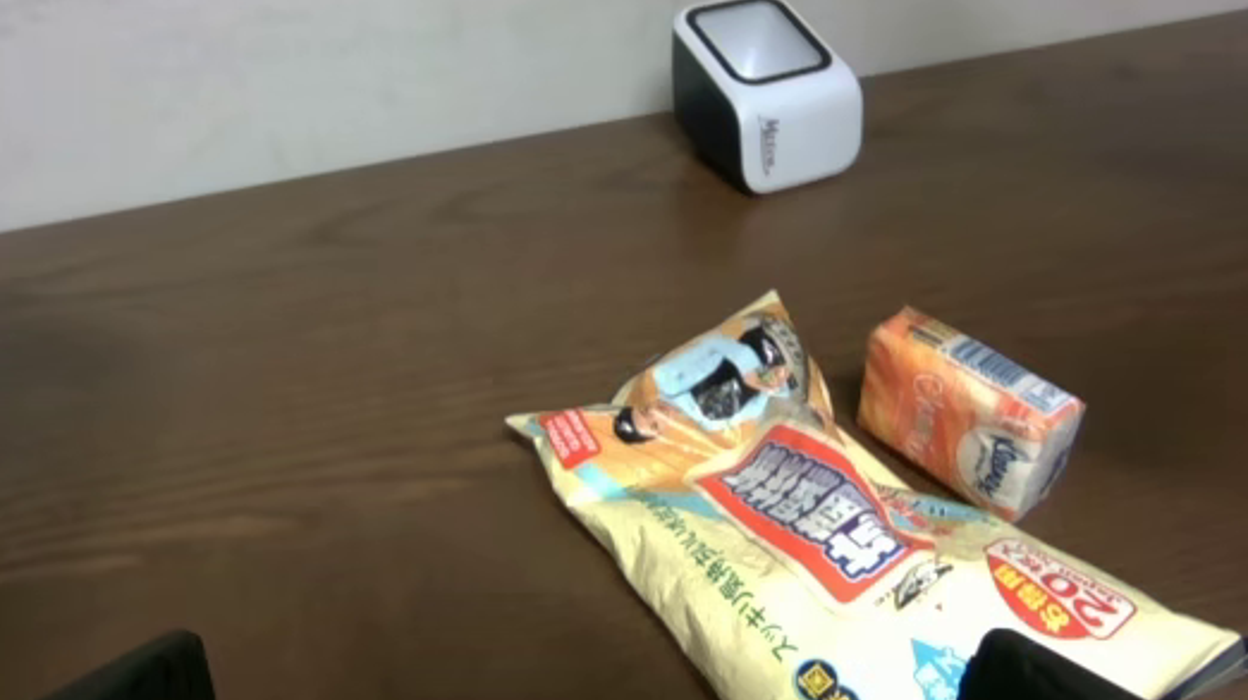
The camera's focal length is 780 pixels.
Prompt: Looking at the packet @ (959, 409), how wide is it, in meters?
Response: 0.052 m or so.

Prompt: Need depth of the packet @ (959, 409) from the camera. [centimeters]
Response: That's 27.6 cm.

